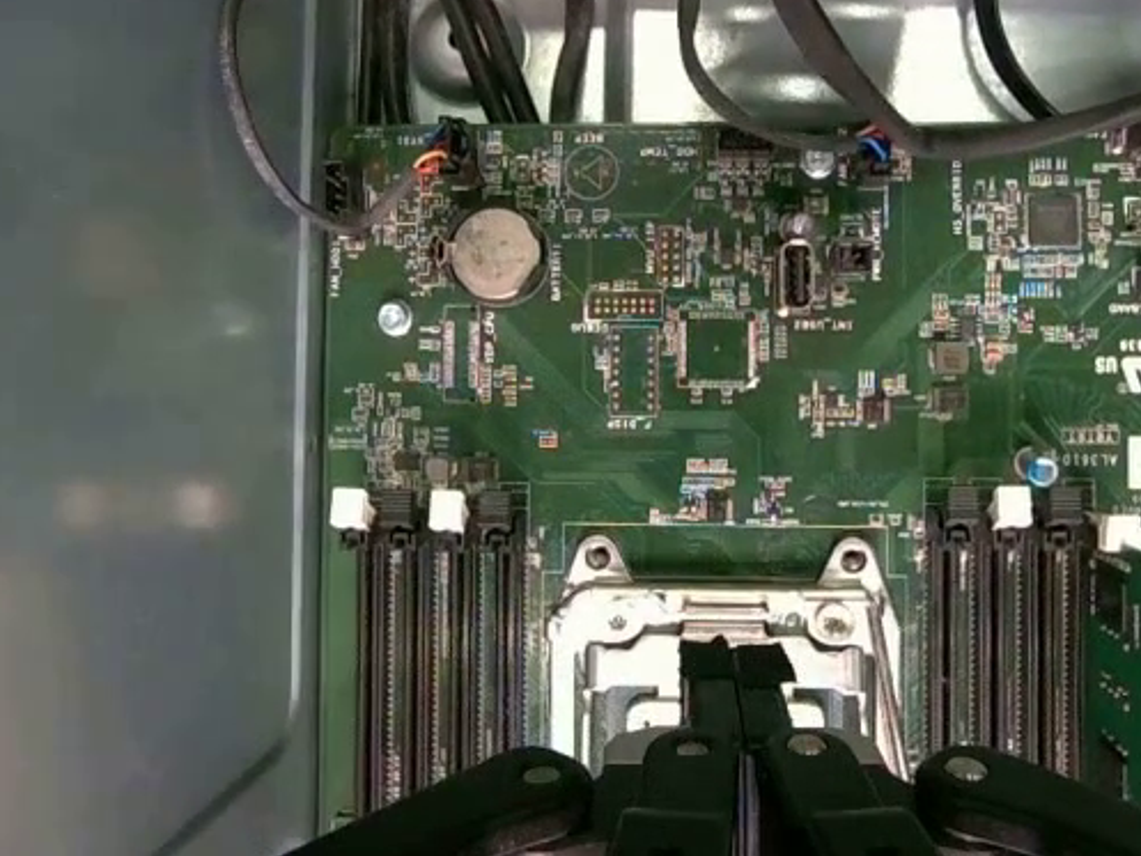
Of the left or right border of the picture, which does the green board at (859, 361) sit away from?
Left.
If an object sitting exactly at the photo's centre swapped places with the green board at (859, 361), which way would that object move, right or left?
Right.
